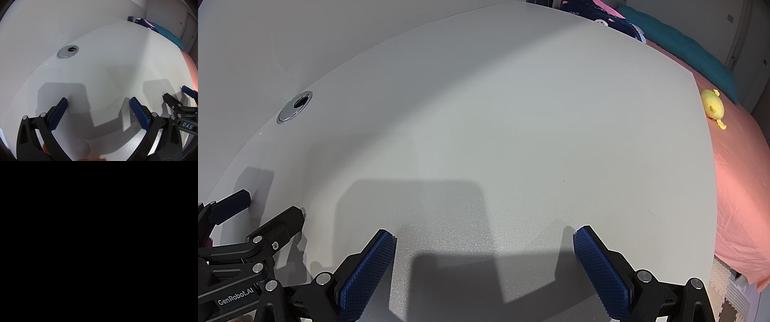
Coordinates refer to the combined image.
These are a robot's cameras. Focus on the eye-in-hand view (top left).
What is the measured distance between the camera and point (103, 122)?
3.48 inches

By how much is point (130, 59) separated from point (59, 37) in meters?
0.203

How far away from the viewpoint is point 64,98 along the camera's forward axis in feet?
0.320

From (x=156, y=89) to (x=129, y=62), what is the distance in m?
0.080

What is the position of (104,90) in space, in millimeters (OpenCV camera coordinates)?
(9, 17, 116)

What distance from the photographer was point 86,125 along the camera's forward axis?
0.282 ft

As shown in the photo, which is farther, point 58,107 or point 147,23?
point 147,23

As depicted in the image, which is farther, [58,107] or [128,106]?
[128,106]

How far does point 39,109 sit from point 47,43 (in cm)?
16.4

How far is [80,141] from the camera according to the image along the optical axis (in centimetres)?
7.2

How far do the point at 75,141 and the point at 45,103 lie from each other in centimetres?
7.9

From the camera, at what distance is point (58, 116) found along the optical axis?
2.85 inches

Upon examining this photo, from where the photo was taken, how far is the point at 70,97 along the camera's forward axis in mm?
110

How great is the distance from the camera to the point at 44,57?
0.165m

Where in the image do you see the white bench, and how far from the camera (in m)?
(111, 55), 0.165 m

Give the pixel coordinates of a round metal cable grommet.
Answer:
[67,51]

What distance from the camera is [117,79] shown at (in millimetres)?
127

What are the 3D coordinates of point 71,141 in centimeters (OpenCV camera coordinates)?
(-3.7, 8.3, 7.1)
